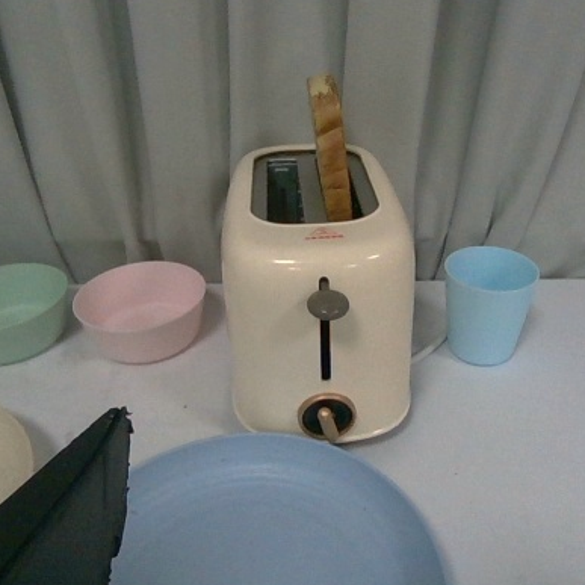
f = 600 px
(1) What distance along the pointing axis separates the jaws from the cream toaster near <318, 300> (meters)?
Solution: 0.224
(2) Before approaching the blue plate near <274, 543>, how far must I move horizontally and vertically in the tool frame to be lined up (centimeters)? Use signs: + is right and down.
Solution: (-2.6, 25.3)
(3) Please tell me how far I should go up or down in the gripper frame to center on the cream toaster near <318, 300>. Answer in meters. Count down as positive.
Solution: 0.119
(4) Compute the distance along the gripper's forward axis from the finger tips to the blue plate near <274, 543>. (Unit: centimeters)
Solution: 15.8
